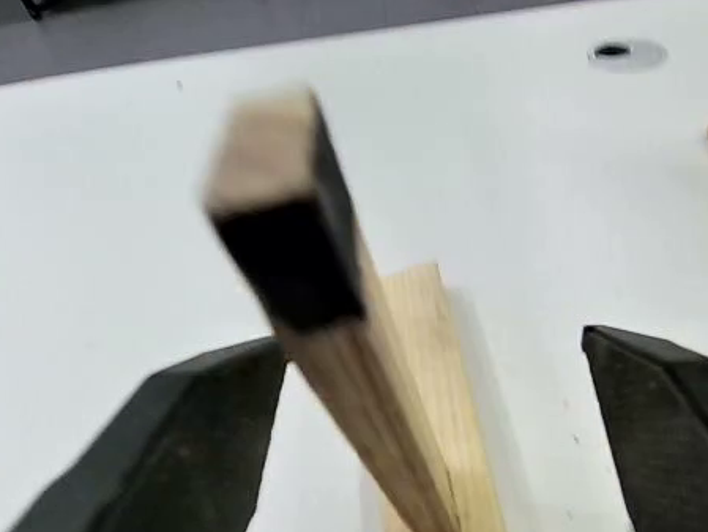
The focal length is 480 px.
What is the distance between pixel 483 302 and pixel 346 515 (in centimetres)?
12.0

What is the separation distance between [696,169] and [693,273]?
9.6 centimetres

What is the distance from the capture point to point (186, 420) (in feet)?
0.207

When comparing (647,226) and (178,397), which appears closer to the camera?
(178,397)

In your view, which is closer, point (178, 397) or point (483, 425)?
point (178, 397)

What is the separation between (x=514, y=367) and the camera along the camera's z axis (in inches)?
7.87

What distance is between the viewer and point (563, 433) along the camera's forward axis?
17.3 centimetres

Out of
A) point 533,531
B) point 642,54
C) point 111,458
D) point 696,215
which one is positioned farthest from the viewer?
point 642,54

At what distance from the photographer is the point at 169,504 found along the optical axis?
0.057 meters

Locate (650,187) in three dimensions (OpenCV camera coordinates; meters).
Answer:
(0.179, -0.048, 0.281)

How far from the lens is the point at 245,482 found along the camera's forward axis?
0.076 metres

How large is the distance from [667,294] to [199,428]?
0.759 ft

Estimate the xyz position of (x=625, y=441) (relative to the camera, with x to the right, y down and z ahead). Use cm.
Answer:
(4.7, 3.0, 7.6)

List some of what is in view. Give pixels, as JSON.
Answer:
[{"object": "tilted short bar", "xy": [339, 351]}]

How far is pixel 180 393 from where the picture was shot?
2.57 inches

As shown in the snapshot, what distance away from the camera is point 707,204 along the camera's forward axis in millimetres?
261

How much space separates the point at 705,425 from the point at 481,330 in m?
0.165

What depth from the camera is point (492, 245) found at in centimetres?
26.5
